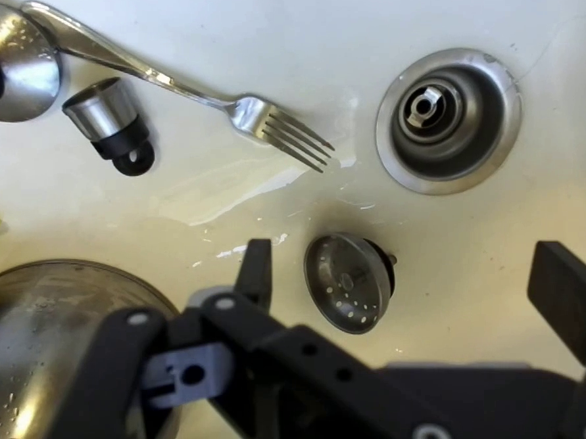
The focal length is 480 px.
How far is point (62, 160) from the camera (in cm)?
34.0
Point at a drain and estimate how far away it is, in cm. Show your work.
Position in the image: (450, 111)
Edges: (393, 177), (503, 66)
Size in pixels = sqrt((503 - 393)^2 + (177 - 66)^2) = 156 px
Physical size ≈ 11.1 cm
Distance from the camera = focal length * physical size / size in pixels = 480 * 11.1 / 156 = 34.2 cm
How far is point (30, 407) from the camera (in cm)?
28.8
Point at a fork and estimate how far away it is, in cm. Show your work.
Position in the image: (260, 119)
Edges: (20, 8), (328, 152)
Size in pixels = sqrt((328 - 20)^2 + (152 - 8)^2) = 340 px
Physical size ≈ 21.4 cm
Distance from the camera = focal length * physical size / size in pixels = 480 * 21.4 / 340 = 30.2 cm
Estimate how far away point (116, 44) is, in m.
0.308
